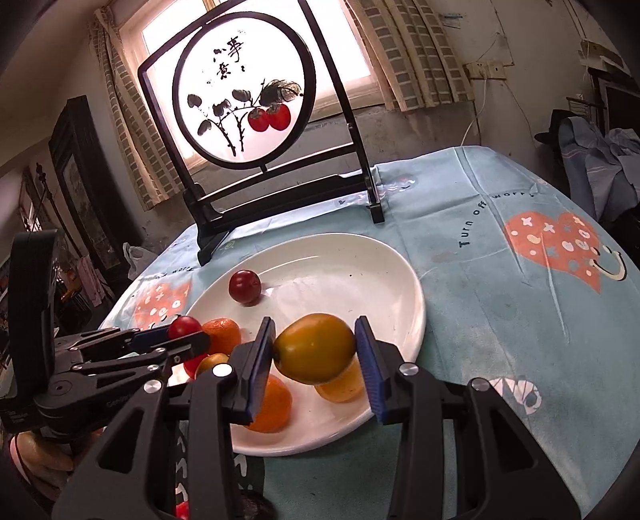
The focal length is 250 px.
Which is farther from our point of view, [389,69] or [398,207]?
[389,69]

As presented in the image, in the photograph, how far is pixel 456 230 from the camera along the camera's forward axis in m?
0.254

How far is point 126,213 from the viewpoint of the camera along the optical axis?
4.155 feet

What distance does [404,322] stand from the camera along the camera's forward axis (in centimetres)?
18.4

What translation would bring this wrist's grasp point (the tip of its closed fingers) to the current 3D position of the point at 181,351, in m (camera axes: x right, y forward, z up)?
(-0.093, 0.012, -0.025)

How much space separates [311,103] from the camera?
30.8 centimetres

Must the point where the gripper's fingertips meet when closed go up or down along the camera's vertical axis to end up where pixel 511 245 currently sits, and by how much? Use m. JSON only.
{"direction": "up", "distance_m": 0.053}

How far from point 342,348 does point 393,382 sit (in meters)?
0.038

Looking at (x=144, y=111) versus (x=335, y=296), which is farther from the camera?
(x=144, y=111)

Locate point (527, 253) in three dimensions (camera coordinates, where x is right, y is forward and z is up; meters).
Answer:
(0.209, 0.177, 0.007)

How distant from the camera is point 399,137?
873 millimetres

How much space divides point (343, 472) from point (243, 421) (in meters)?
0.108

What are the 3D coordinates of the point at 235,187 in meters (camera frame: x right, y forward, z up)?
(-0.153, 0.431, 0.138)

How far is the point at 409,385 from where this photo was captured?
0.069 metres

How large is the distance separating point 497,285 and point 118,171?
182.0cm

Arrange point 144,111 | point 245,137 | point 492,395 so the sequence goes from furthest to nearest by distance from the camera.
point 144,111 > point 245,137 > point 492,395

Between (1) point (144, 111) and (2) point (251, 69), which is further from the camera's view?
(1) point (144, 111)

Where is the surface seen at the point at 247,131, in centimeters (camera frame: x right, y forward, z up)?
(-12.0, 37.0, 22.4)

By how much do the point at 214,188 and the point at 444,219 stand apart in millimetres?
1128

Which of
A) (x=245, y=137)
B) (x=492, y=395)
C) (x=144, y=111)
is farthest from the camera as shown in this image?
(x=144, y=111)

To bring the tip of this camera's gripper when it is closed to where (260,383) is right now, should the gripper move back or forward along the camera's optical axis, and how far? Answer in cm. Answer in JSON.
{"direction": "back", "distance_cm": 4.5}

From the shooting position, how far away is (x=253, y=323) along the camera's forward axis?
0.849 ft

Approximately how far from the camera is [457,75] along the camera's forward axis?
54.7cm

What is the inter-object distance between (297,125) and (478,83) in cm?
89.6

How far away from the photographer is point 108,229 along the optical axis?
1122 millimetres

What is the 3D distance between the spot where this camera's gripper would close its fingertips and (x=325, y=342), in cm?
2.4

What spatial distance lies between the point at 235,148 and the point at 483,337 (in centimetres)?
45.6
